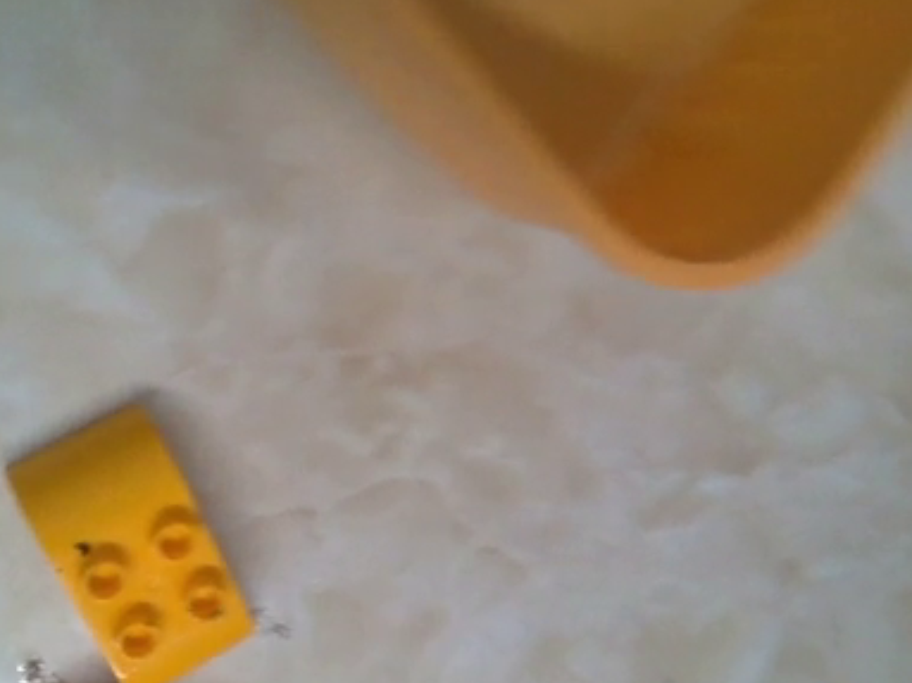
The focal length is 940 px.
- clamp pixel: Clamp not visible
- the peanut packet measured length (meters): Not in the image
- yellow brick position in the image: (134, 548)
